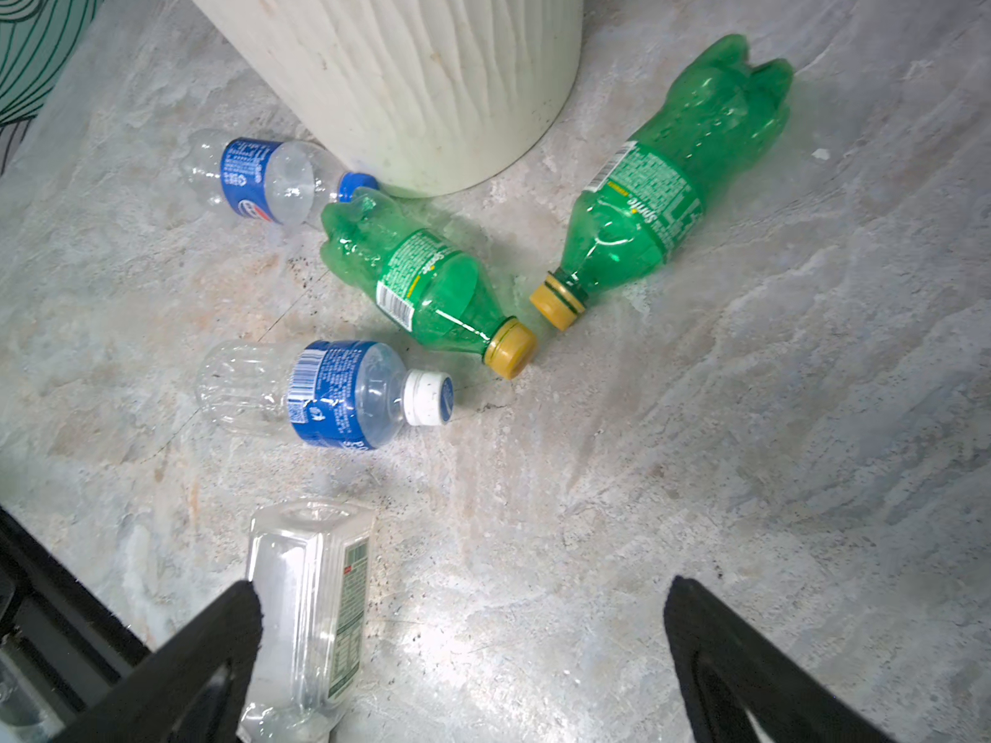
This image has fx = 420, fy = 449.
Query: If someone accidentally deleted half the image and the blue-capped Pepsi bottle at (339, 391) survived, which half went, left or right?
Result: Right
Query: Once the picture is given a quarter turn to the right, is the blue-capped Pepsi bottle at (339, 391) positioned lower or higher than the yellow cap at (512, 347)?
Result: Higher
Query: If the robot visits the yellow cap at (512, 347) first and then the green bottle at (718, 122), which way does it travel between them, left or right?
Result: Right
